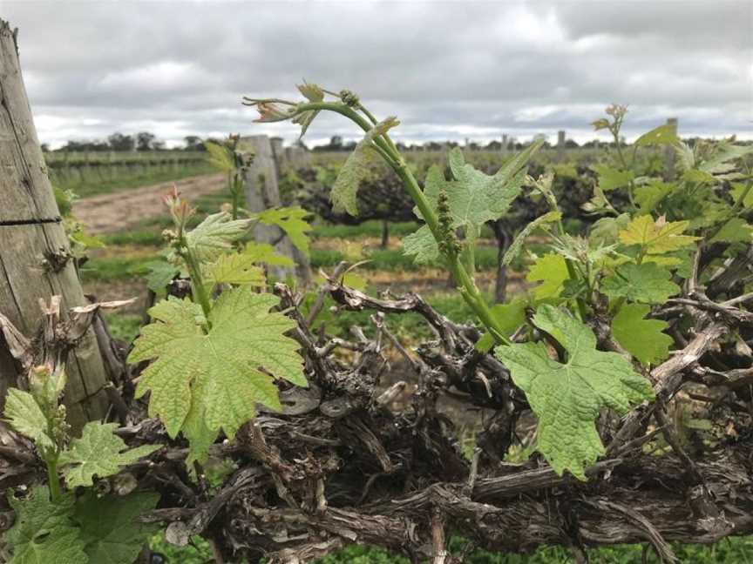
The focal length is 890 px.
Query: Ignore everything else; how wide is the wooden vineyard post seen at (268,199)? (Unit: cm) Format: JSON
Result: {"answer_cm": 9}
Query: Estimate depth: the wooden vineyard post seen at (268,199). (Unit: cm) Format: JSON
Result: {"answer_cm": 245}
